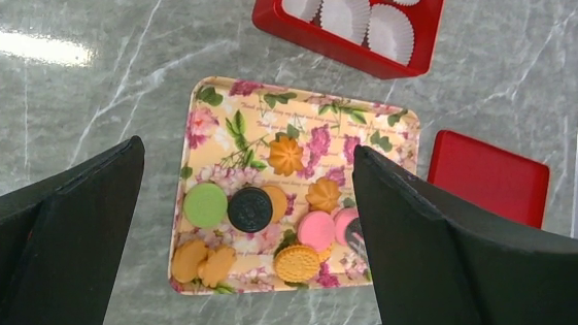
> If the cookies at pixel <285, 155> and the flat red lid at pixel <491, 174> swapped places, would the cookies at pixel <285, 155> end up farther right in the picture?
yes
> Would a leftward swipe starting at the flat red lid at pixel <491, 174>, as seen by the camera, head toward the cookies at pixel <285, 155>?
yes
